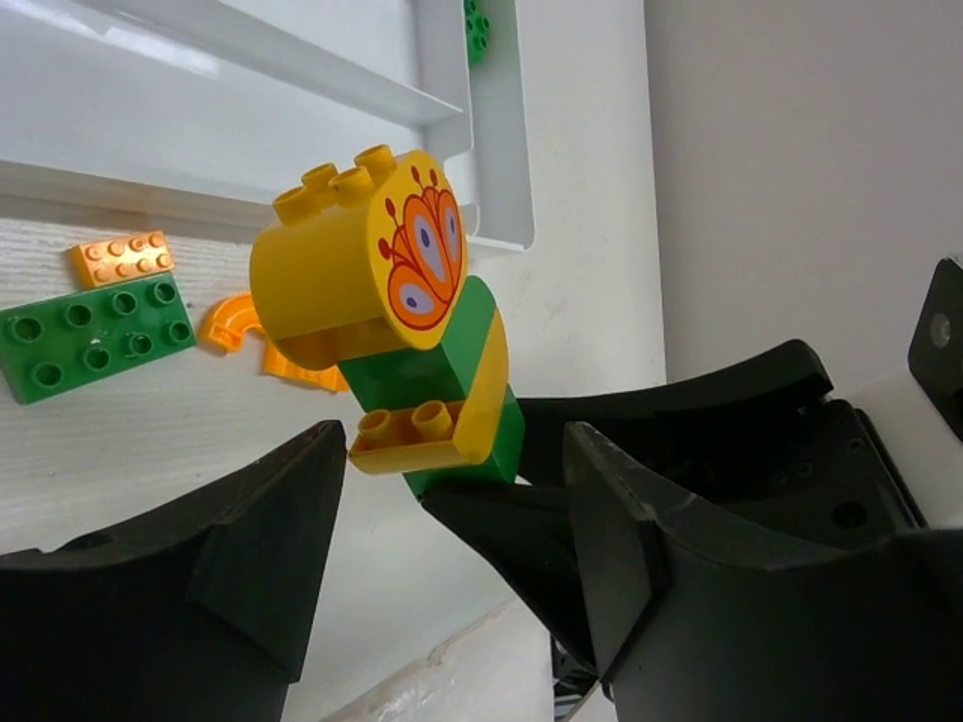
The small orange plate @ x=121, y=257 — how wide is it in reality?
~0.014 meters.
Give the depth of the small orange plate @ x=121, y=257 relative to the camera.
~0.219 meters.
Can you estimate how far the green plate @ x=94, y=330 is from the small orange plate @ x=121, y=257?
~0.030 meters.
